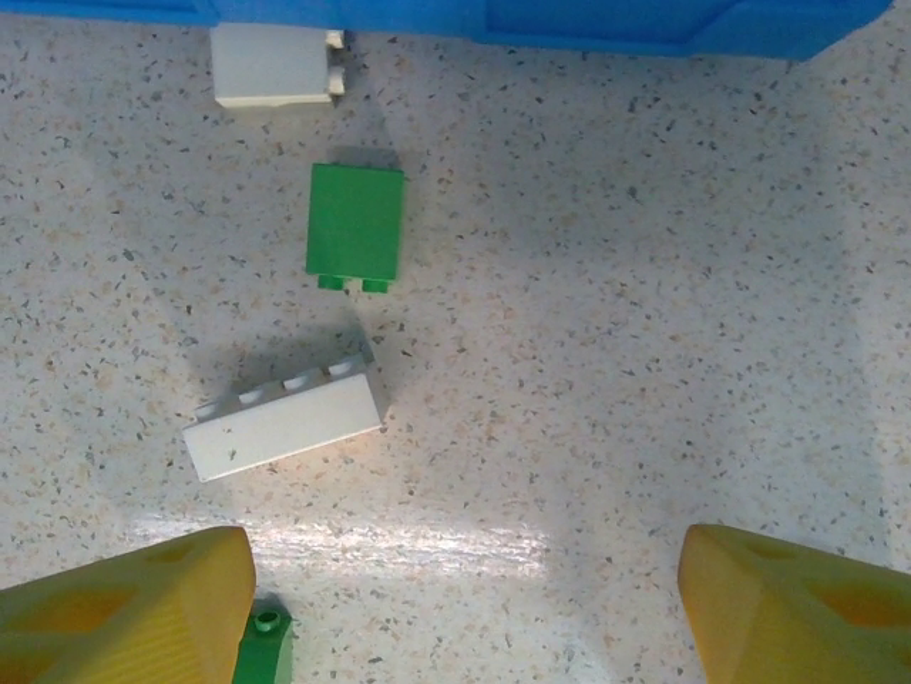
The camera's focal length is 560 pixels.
Operator: If the gripper moved a little to the right in this view, would it get closer to the long cream lego at pixel (286,422)?
Robot: no
Operator: If y coordinates were measured upward from the bottom edge of the photo, which of the green lego at pixel (355,221) or the long cream lego at pixel (286,422) would have the smaller y?
Robot: the long cream lego
Operator: Which of the image's two halves, left or right, should you print if you want the long cream lego at pixel (286,422) in the print?
Robot: left
